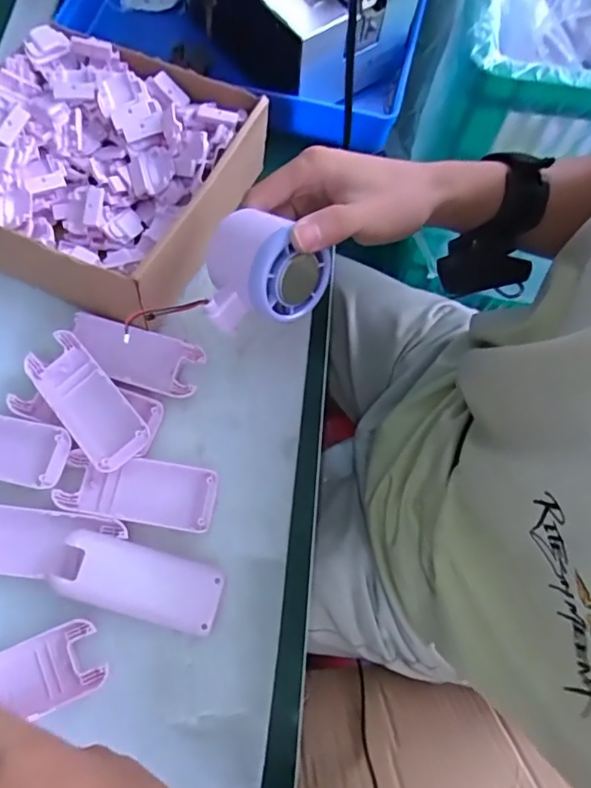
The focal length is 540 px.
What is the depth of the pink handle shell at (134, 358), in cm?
39.9
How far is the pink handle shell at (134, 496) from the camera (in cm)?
36.8
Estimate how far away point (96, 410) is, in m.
0.363
